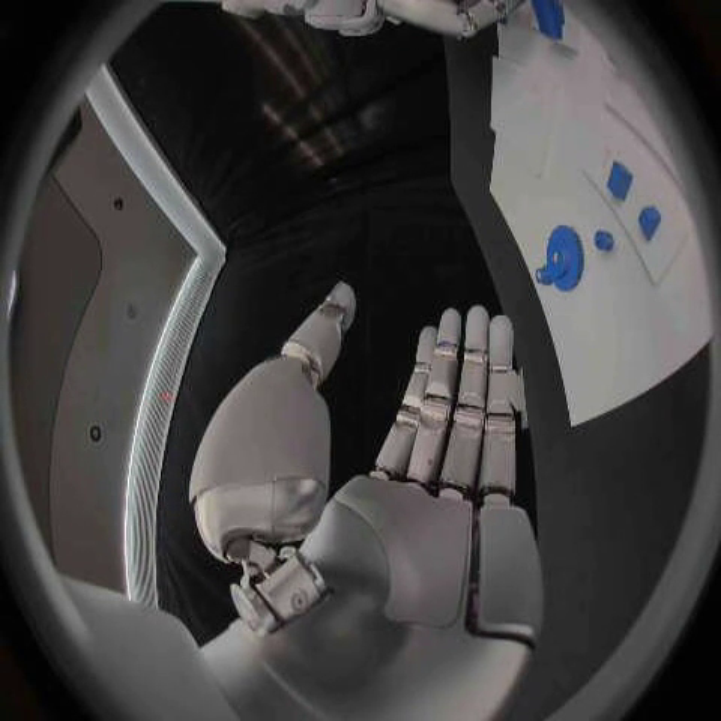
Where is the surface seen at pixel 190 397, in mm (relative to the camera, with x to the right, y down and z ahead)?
(-1178, 197, 1089)

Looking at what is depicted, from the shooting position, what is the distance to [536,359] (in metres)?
0.258

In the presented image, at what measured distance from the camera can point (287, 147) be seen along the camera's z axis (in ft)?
2.990

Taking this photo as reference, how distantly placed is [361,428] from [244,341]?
31.47 inches

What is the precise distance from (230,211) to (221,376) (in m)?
1.093

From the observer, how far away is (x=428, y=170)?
93.2 cm

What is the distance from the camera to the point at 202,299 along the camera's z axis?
1347 mm

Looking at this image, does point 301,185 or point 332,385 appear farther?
point 301,185

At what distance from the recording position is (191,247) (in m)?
1.255

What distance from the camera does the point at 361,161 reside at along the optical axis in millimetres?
966

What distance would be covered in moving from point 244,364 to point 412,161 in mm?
1282

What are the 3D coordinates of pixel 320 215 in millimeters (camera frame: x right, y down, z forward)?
(-268, -742, 1159)

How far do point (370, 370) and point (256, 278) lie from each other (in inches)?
38.32

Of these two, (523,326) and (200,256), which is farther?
(200,256)

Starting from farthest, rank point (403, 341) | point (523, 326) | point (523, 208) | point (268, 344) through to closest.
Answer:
1. point (268, 344)
2. point (403, 341)
3. point (523, 326)
4. point (523, 208)

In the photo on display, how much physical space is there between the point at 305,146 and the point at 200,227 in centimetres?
117.4

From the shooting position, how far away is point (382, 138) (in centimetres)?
84.7

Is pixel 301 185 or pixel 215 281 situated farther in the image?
pixel 215 281

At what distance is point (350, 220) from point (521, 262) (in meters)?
0.987

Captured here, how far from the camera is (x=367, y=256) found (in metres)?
0.908

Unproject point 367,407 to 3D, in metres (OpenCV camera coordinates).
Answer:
(0.015, 0.126, 0.683)

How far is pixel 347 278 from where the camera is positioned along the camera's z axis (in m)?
0.883

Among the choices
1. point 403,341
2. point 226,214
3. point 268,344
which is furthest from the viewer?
point 226,214
